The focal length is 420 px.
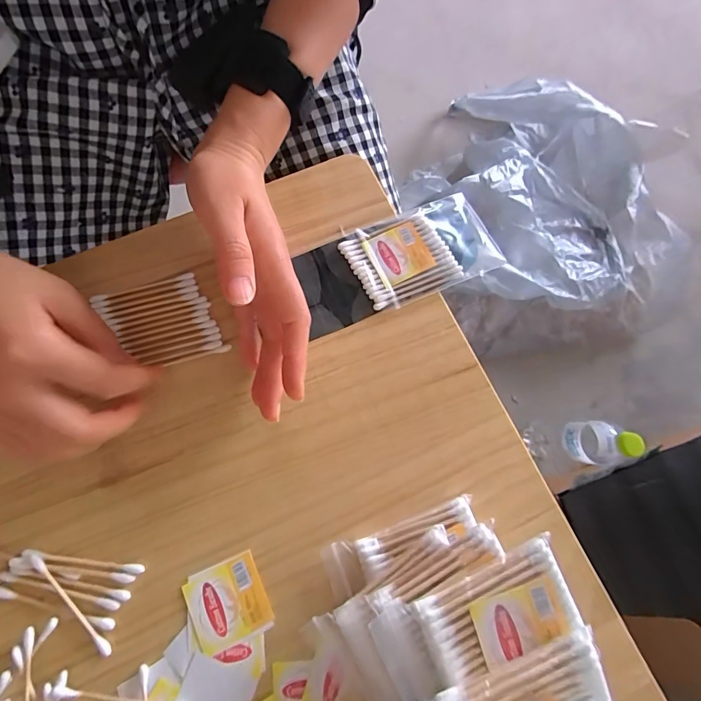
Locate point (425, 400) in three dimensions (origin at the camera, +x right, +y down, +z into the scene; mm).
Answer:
(48, 30, 292)

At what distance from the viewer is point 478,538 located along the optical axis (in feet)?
0.782

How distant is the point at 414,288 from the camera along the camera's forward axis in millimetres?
301

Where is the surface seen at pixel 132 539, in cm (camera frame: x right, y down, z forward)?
(-13.1, 11.0, 25.0)

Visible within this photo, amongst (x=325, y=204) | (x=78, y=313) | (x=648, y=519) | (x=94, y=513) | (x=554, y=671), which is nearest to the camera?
(x=554, y=671)

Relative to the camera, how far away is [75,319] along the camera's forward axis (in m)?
0.220

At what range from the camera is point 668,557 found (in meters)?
0.748

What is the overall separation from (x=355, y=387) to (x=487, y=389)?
0.090 m

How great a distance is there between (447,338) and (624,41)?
4.029 ft

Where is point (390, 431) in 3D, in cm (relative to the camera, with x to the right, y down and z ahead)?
(2.4, 5.1, 28.7)

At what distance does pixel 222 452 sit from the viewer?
26.8cm

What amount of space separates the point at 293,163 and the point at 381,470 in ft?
0.820

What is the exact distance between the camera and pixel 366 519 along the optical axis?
0.274 m

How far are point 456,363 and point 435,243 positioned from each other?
0.088 m

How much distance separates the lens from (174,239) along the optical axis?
0.944 feet

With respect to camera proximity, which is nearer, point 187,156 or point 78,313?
point 78,313

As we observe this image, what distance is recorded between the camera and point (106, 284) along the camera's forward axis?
0.894 feet

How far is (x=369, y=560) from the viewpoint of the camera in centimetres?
25.7

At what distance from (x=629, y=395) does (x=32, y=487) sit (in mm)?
932

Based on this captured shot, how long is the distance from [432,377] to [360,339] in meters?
0.055

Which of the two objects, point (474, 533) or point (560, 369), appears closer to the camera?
point (474, 533)

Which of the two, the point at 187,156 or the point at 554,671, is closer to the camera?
the point at 554,671

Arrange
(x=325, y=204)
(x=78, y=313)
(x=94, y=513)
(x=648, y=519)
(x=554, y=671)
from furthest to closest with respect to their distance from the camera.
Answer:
1. (x=648, y=519)
2. (x=325, y=204)
3. (x=94, y=513)
4. (x=78, y=313)
5. (x=554, y=671)
